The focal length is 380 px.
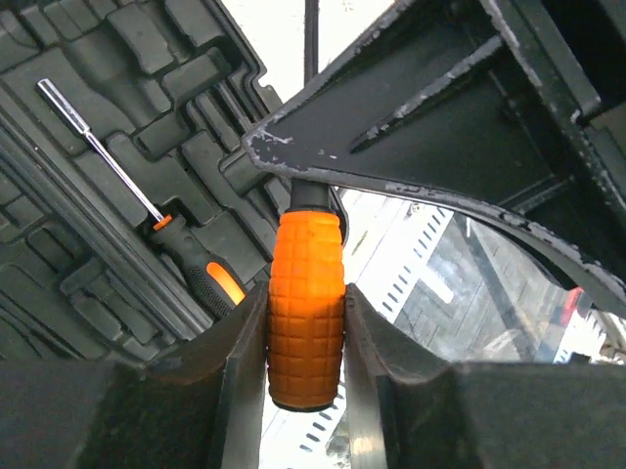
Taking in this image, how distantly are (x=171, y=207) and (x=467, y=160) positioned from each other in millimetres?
201

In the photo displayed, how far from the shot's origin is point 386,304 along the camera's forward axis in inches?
15.27

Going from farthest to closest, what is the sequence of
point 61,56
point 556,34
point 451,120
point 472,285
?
point 472,285 → point 61,56 → point 451,120 → point 556,34

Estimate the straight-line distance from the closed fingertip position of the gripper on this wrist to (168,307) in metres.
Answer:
0.140

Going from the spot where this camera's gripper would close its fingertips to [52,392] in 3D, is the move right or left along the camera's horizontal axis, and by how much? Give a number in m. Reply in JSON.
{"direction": "left", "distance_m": 0.019}

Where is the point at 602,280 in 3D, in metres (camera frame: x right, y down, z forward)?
(0.069, 0.010, 0.090)

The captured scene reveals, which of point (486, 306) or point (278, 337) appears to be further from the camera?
point (486, 306)

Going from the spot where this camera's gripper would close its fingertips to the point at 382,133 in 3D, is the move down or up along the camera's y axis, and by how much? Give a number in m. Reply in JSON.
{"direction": "up", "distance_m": 0.049}

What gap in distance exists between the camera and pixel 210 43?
25.7 centimetres

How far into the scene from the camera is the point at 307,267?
11.9cm

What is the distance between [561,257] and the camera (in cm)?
9.5

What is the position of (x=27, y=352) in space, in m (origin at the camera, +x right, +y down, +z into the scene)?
(-0.172, 0.067, 0.224)

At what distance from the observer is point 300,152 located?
0.392ft

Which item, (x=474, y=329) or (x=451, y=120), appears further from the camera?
(x=474, y=329)

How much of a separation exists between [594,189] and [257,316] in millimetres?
89

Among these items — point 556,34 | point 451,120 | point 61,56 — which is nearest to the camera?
point 556,34

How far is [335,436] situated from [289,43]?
0.356 metres

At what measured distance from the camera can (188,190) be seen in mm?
254

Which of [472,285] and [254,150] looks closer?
[254,150]

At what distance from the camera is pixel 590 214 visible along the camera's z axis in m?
0.093

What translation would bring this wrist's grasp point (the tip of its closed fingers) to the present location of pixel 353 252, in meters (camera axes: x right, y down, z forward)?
(0.040, -0.006, 0.213)

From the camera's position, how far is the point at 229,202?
0.885ft

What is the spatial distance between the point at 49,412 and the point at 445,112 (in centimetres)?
10.6

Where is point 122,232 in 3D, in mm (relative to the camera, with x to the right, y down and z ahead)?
(-117, -5, 229)

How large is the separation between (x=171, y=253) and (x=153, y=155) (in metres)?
0.065

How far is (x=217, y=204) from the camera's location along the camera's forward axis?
0.269 metres
